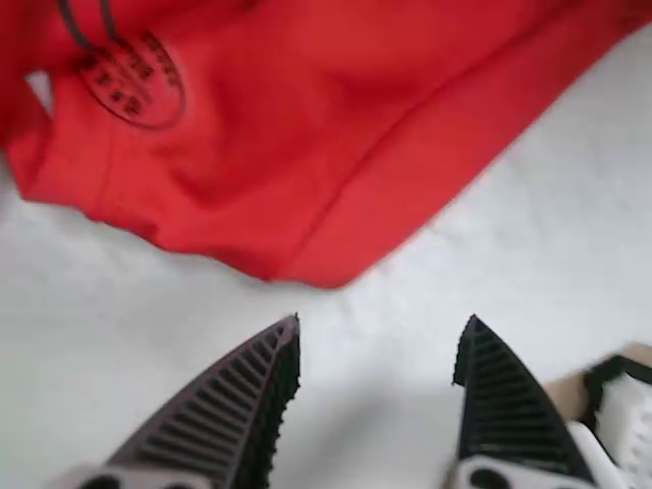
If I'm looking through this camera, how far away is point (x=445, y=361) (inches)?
6.9 in

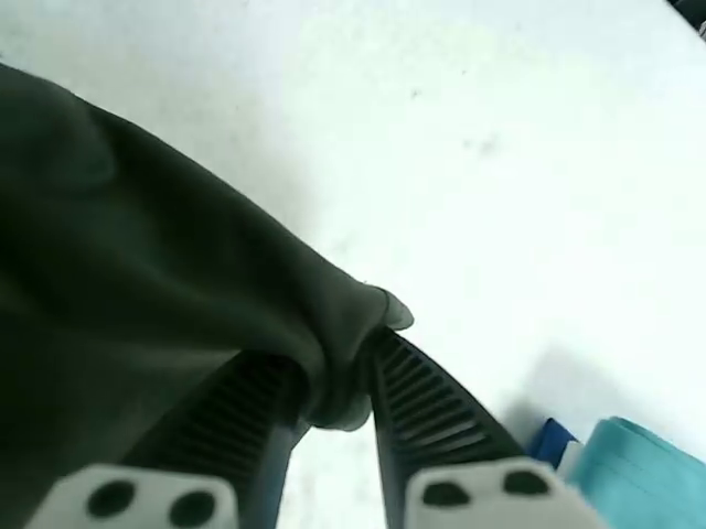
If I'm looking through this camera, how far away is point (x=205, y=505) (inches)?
2.8 in

